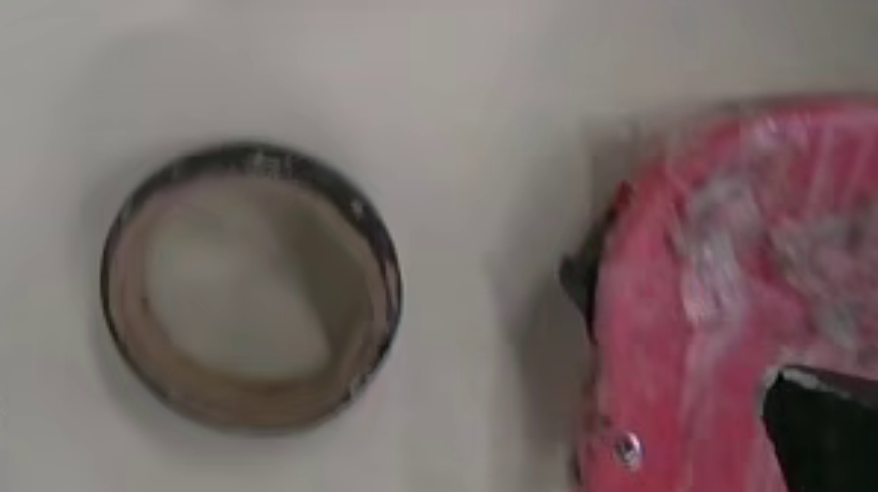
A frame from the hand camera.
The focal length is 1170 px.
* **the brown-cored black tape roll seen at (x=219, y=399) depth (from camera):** 0.167 meters
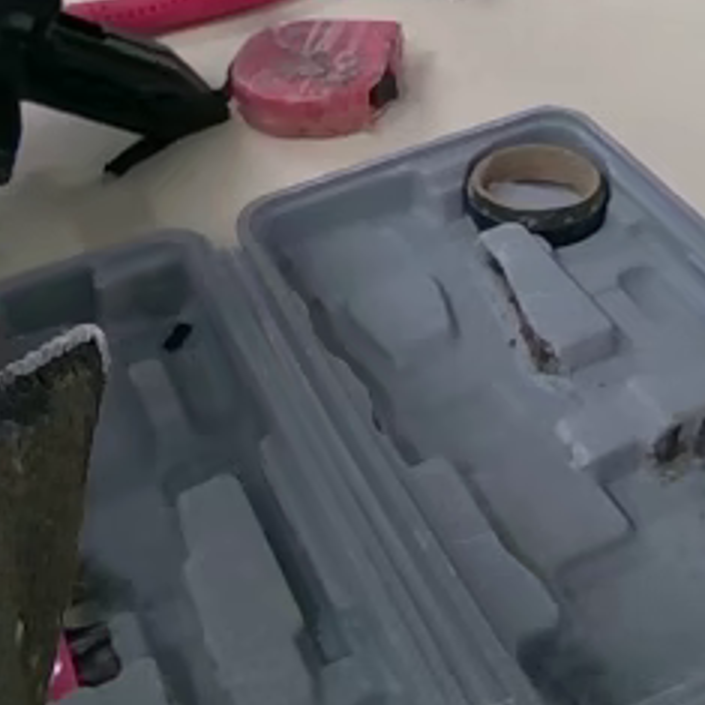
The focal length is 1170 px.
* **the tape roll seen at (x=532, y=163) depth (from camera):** 0.361 meters
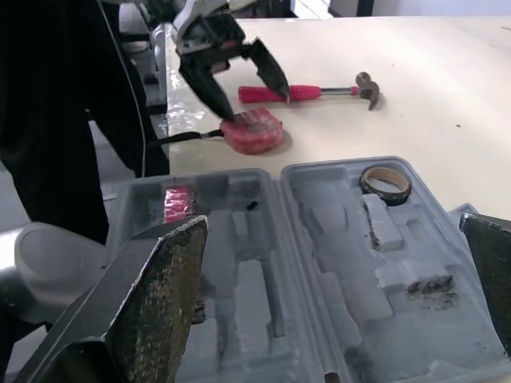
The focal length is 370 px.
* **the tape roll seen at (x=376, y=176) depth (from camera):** 0.323 meters
